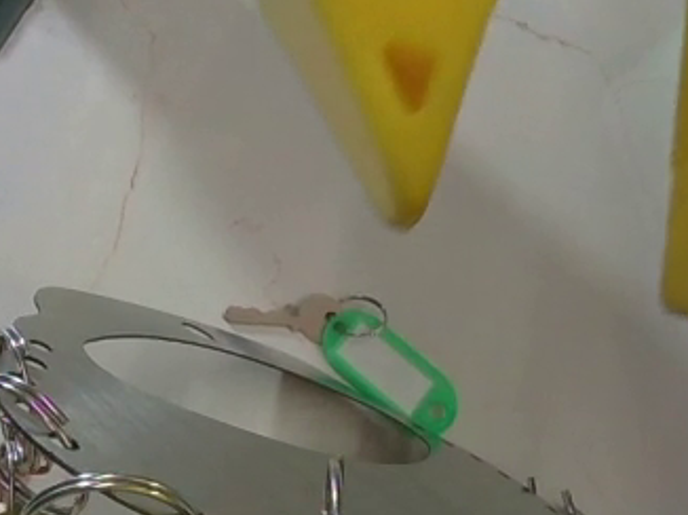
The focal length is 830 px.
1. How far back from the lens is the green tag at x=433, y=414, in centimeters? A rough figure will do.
Estimated at 26 cm.
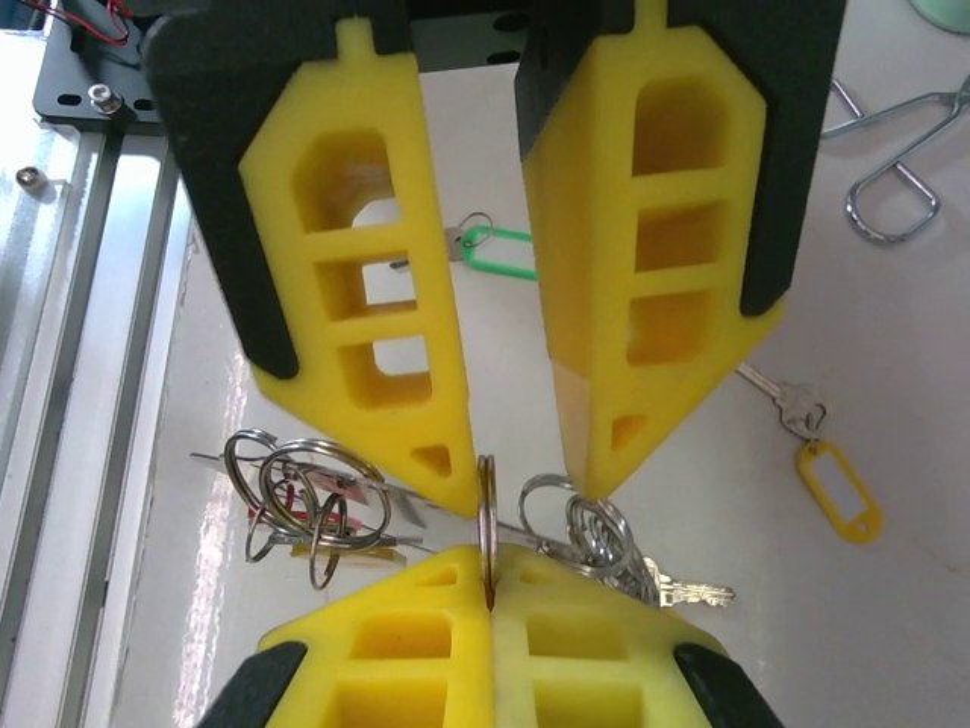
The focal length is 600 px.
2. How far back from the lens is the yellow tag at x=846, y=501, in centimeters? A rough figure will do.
Estimated at 26 cm.
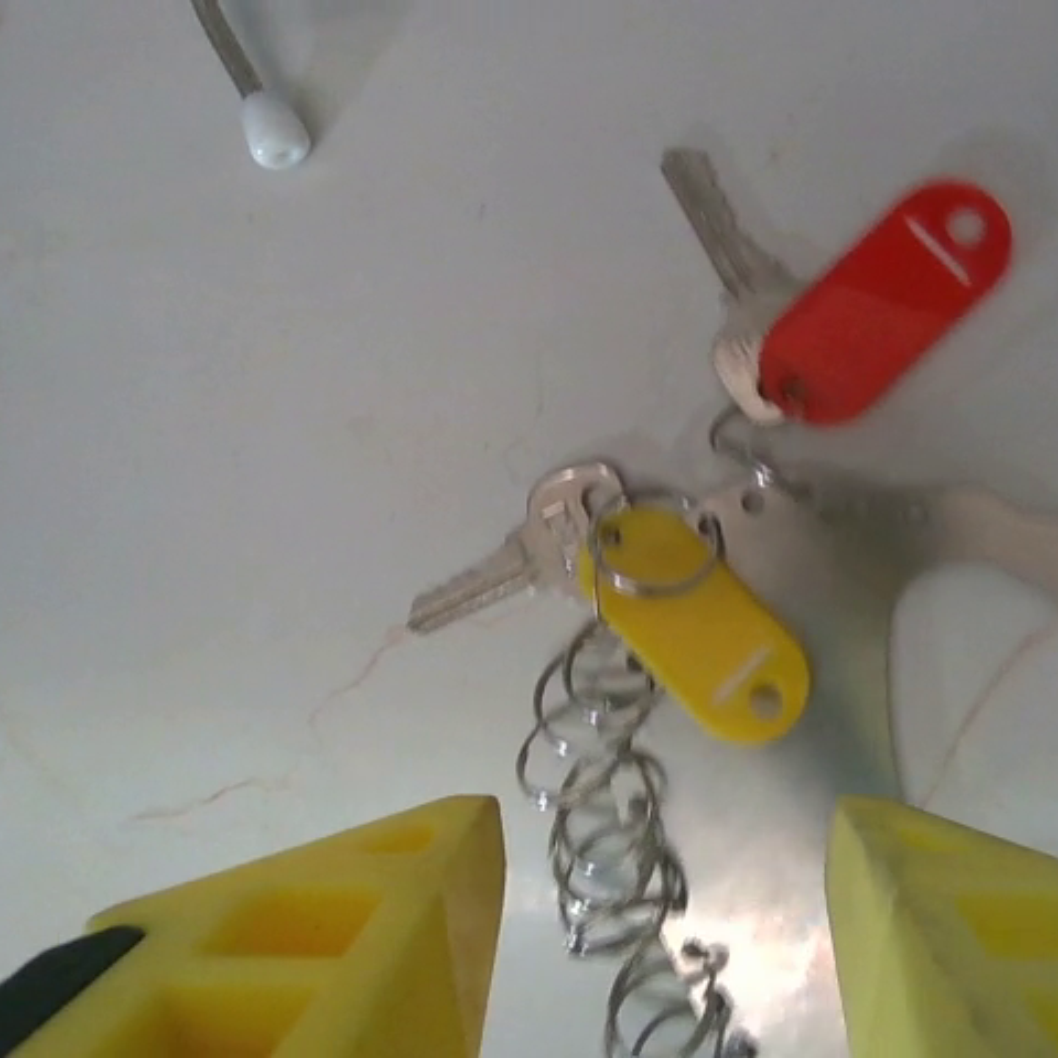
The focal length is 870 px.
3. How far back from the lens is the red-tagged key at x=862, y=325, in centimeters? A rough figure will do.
Estimated at 15 cm.
